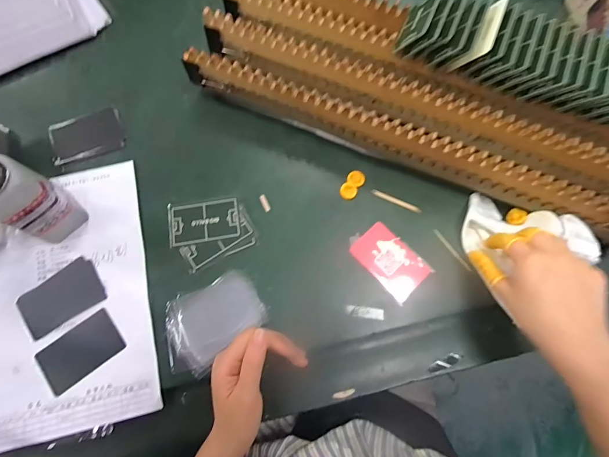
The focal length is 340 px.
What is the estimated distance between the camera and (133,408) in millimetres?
359

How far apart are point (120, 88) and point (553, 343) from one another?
0.59m

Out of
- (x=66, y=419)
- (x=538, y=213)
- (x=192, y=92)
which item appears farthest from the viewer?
(x=192, y=92)

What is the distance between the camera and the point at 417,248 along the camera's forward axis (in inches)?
16.34

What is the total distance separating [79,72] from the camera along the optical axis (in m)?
0.49

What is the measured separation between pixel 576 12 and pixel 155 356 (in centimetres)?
74.0

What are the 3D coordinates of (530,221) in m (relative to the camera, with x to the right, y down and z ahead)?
(0.265, -0.008, 0.402)

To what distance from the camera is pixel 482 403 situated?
1.06m

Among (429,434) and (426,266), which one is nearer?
(426,266)

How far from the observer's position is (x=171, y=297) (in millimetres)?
390

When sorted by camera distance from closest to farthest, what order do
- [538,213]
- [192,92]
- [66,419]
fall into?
[66,419] → [538,213] → [192,92]

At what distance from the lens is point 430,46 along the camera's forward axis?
0.39 meters

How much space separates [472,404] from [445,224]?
91.6 centimetres

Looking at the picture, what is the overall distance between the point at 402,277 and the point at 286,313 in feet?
0.47

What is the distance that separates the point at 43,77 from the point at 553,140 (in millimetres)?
662

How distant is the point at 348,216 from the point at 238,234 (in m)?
0.14

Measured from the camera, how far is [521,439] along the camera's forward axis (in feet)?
3.44

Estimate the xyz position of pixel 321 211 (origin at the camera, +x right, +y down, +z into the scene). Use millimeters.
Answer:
(21, -21, 425)

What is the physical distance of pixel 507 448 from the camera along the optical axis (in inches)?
40.80

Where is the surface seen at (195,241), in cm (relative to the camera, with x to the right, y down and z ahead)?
(-13.1, 1.5, 41.2)

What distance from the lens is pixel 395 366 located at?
38.8cm

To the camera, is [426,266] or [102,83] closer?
[426,266]
